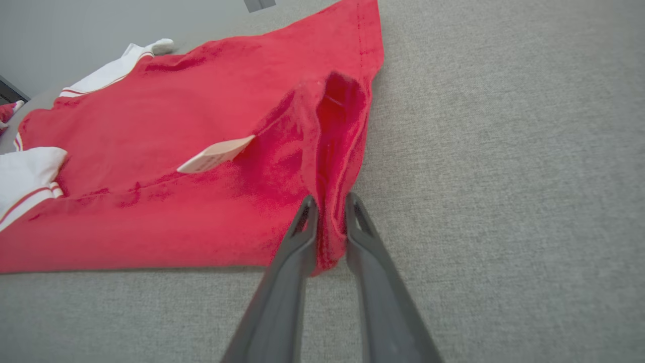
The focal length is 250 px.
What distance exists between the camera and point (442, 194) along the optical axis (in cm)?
13.1

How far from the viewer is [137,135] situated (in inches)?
8.49

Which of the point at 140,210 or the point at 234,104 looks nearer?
the point at 140,210

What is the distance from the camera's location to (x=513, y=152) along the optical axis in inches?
5.21

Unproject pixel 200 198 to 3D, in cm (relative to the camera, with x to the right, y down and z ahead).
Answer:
(-8.1, 1.2, 16.5)

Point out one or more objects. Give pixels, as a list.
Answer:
- bunched red hem (330,237)

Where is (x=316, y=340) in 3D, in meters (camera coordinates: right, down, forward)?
(-0.003, 0.077, 0.118)

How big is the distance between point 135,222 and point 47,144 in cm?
20.7

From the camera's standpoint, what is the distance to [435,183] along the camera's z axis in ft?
0.443

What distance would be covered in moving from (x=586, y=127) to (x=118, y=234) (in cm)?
29.1

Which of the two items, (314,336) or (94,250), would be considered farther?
(94,250)

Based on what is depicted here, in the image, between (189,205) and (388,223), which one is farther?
(189,205)

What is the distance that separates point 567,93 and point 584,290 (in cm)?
11.5

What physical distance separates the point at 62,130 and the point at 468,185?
1.290 feet

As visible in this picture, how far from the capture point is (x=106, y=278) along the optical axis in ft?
0.533

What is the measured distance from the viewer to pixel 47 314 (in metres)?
0.165

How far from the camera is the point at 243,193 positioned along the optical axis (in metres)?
0.158

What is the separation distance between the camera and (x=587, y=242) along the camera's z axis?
105 mm
